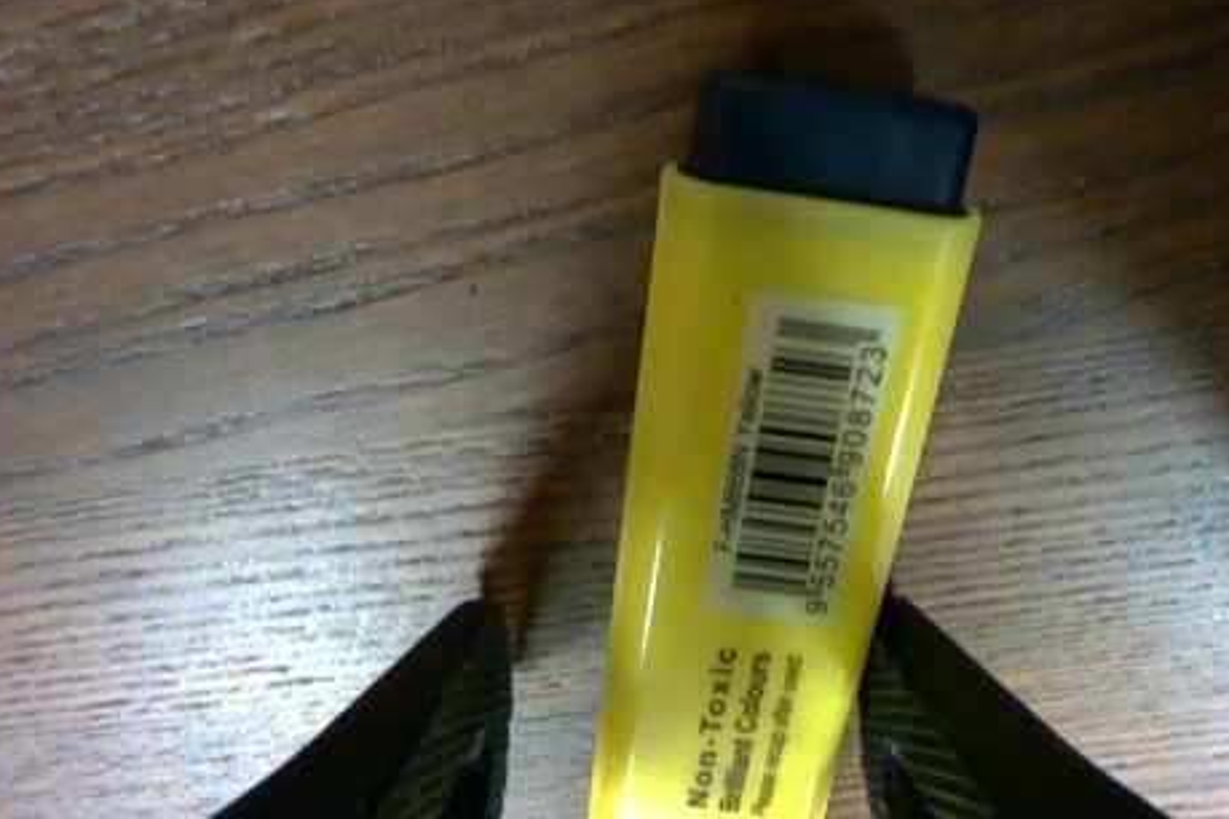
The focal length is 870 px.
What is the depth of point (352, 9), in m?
0.076
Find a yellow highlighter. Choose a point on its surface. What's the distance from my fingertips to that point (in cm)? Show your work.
Where the fingertips would meet: pixel (693, 646), depth ≈ 9.5 cm
Yellow highlighter: pixel (815, 220), depth ≈ 6.8 cm
Ahead = object depth - fingertip depth = 6.8 - 9.5 = -2.7 cm
Right of the fingertips ≈ 1.0 cm
Down from the fingertips ≈ -4.3 cm
Total distance = sqrt(ahead^2 + right^2 + down^2) = sqrt((-2.7)^2 + 1.0^2 + (-4.3)^2) = 5.2 cm
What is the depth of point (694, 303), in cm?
7.1
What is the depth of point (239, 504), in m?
0.095
